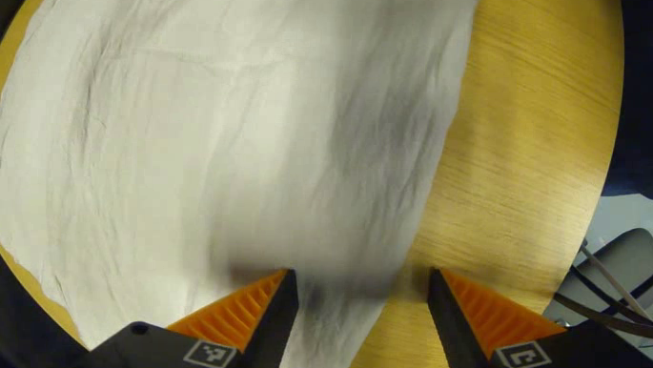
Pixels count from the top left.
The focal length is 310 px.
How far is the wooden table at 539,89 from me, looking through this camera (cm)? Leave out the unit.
12.7
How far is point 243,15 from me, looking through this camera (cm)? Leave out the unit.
13.7
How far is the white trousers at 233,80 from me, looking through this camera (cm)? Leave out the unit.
14.2
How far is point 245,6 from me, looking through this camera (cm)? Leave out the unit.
13.6
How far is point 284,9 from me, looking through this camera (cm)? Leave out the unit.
13.4
